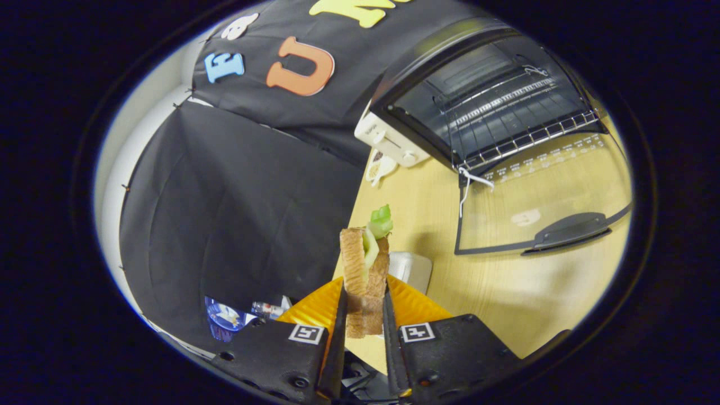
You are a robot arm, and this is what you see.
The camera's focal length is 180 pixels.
1. What's the distance to the orange ribbed plate at (413, 306) from the camera position?
1: 212 millimetres
2: 88 millimetres
3: 136 millimetres
4: 328 millimetres
2
2. What depth does the camera see the white block at (413, 270) at?
1: 367 millimetres
2: 209 millimetres
2
3. The white dish at (379, 166): less than 1100 millimetres from camera?
1: Yes
2: No
1
4. Please tell me the depth of pixel (395, 306) as seen from the camera.
1: 149 millimetres
2: 90 millimetres
3: 410 millimetres
4: 247 millimetres
2
5. How far do you reckon the white dish at (379, 166) is from the white block at (413, 270)?
1: 1625 millimetres
2: 814 millimetres
3: 408 millimetres
3
6. Which is nearer to us in this shot, pixel (490, 212) or pixel (259, 250)?
1: pixel (490, 212)
2: pixel (259, 250)
1
7. Please verify whether the lens is less than 2000 millimetres from pixel (316, 216).
1: Yes
2: No
1
8. What is the Euclidean distance between the orange ribbed plate at (413, 306) and pixel (279, 201)?
1: 774 millimetres
2: 384 millimetres
3: 95 millimetres
4: 191 millimetres
1
